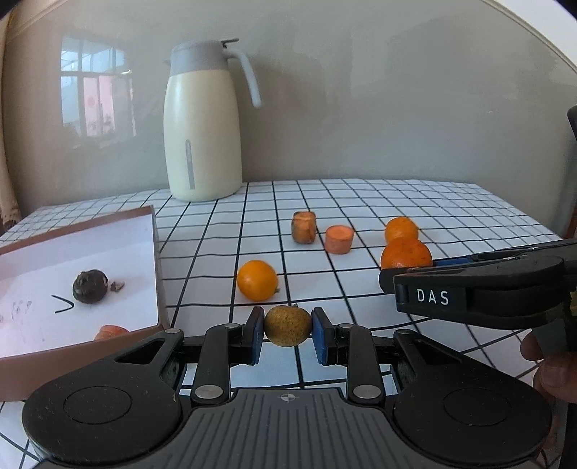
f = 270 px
1. If you measured from the camera, how much farther would the plain grey wall @ 396,90 be than the cream jug @ 202,119?
A) 66 mm
B) 43 mm
C) 101 mm
C) 101 mm
2. If I'm looking through this camera, how far away is the small yellow-brown fruit @ 288,325?
A) 74 mm
B) 137 mm
B) 137 mm
3. distance from camera to the kumquat @ 257,280?
A) 208 mm
B) 336 mm
A) 208 mm
4. Which one is farther, camera-wise: the dark round fruit @ 90,287 or point 86,123?
A) point 86,123
B) the dark round fruit @ 90,287
A) point 86,123
5. distance from the cream jug @ 202,119 to point 341,426?
A) 417 mm
B) 1415 mm
C) 768 mm
A) 417 mm
6. The small yellow-brown fruit @ 288,325 to the kumquat @ 257,280, how far?
A) 76 mm
B) 35 mm
A) 76 mm
7. Q: distance between the plain grey wall @ 396,90 and the dark round fruit @ 90,287?
A) 1213 mm
B) 860 mm
C) 610 mm
C) 610 mm
